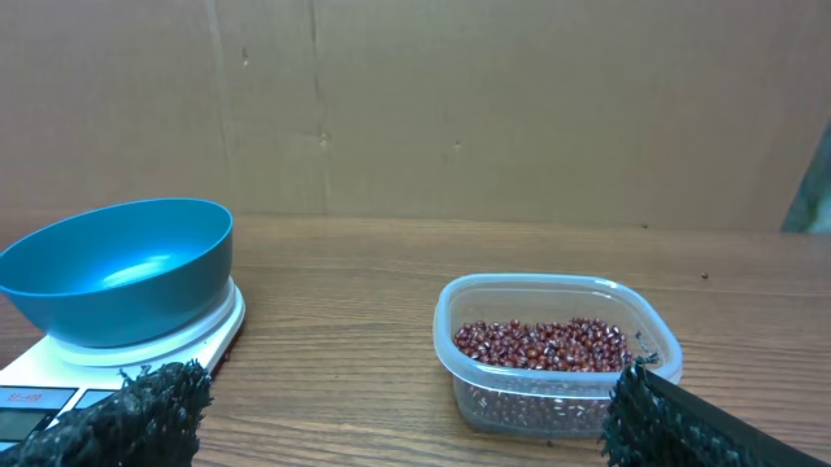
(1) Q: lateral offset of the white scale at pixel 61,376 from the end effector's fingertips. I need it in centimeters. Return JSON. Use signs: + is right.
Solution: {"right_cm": -26.4}
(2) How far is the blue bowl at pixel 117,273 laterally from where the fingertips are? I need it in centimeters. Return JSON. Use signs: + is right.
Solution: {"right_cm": -28.3}
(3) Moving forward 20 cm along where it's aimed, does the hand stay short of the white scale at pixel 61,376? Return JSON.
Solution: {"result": false}
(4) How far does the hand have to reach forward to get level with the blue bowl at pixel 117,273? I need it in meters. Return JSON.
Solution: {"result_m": 0.273}
